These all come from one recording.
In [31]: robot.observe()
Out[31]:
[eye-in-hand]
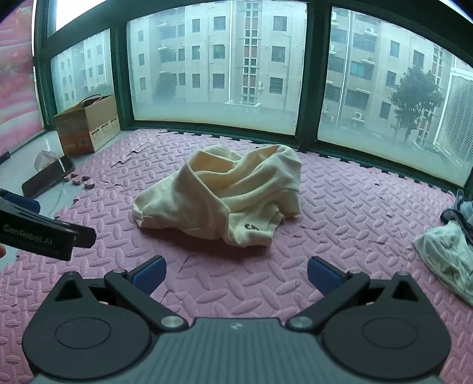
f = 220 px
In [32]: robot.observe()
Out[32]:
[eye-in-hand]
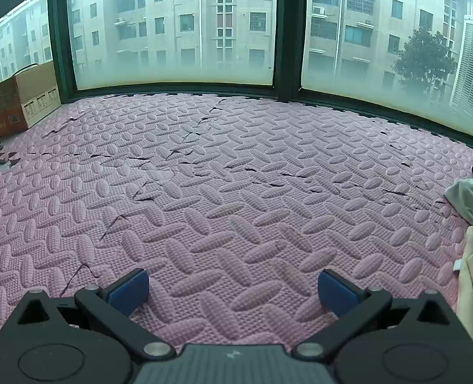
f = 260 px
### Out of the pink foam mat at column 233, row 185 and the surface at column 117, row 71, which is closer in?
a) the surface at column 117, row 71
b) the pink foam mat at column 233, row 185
b

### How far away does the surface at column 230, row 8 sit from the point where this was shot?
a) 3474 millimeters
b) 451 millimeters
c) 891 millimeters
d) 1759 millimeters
b

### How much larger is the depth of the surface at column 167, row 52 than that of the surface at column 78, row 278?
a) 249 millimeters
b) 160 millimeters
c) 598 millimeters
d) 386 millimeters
d

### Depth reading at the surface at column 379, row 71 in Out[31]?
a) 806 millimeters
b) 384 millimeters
b

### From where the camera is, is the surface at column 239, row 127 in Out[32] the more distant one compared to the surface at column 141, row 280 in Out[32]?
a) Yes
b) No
a

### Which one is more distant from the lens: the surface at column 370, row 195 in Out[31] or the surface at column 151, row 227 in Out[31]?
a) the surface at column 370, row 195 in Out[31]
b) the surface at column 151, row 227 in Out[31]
a

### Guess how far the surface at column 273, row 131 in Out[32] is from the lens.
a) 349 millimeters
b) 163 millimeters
a

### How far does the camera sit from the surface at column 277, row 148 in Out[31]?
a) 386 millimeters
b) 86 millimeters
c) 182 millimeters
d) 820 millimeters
a

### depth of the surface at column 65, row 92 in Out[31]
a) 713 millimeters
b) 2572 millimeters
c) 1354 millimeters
a

